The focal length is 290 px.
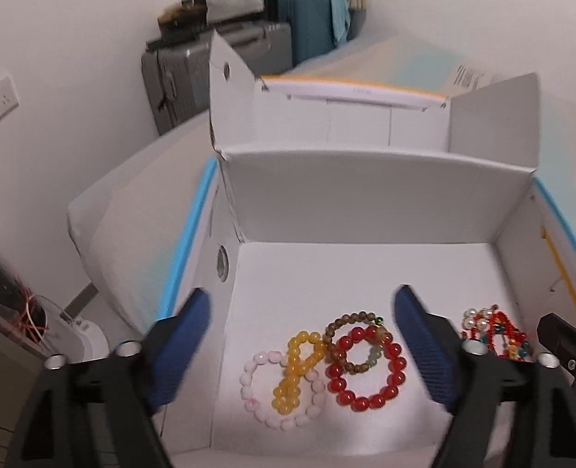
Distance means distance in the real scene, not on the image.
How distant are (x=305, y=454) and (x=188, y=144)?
491mm

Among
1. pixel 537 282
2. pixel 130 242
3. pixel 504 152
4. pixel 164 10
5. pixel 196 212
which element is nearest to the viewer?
pixel 196 212

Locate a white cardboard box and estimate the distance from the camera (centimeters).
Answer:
(368, 176), 24.6 centimeters

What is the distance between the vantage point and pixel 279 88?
1.374 ft

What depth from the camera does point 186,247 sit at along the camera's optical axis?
0.569ft

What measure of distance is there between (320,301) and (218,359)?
0.11 meters

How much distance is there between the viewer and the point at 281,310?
0.27 meters

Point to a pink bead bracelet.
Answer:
[257,398]

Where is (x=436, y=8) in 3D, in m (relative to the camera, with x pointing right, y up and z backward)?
(0.617, 0.948, -0.794)

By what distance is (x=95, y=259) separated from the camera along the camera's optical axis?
0.35 metres

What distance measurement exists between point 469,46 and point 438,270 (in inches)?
45.26

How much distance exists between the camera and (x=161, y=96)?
0.70m

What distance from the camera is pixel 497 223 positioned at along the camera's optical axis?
27.6 centimetres

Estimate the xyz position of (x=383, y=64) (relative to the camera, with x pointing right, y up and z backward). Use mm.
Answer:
(306, 547, -769)

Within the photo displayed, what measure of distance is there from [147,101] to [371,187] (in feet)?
2.73

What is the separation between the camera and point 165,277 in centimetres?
31.9

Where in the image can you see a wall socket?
(3, 100)

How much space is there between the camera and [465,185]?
9.57 inches

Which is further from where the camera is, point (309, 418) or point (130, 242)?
point (130, 242)
